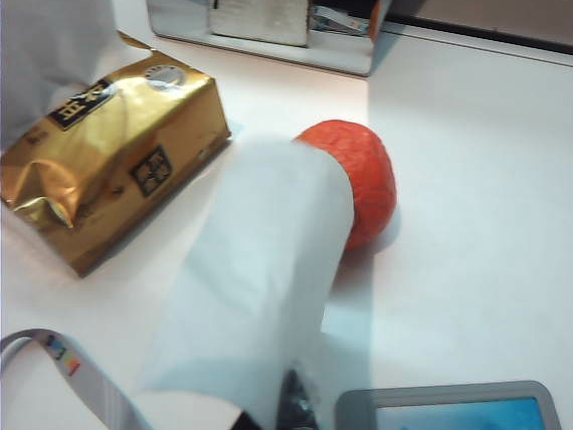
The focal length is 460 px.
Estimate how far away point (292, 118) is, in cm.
34.8
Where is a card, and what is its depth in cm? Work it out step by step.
Location: (452, 419)
Edge pixels: (335, 412), (556, 412)
Size in pixels = 556 − 335 = 221 px
Physical size ≈ 10.9 cm
Depth = focal length × physical size / size in pixels = 460 × 10.9 / 221 = 22.7 cm
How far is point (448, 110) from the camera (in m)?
0.354
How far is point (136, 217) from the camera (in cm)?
28.2
